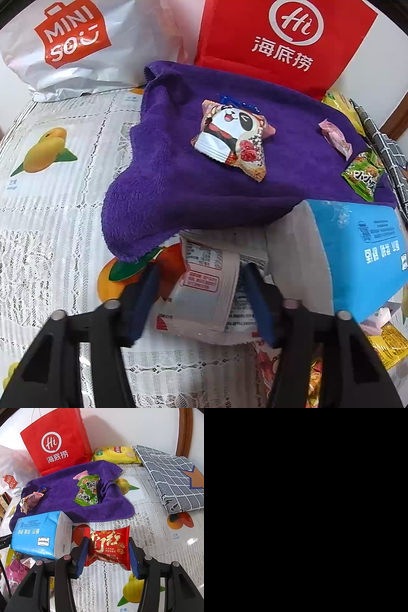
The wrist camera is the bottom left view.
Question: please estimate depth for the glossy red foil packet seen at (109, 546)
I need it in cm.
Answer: 9.4 cm from the camera.

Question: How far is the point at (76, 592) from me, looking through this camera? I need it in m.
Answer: Its depth is about 0.123 m.

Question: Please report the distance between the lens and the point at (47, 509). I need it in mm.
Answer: It's about 253 mm away.

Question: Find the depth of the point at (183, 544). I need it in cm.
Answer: About 13.4 cm.

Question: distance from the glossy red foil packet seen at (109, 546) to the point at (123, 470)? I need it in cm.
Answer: Somewhere around 27.8 cm.

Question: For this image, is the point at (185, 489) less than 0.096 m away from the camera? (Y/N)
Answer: N

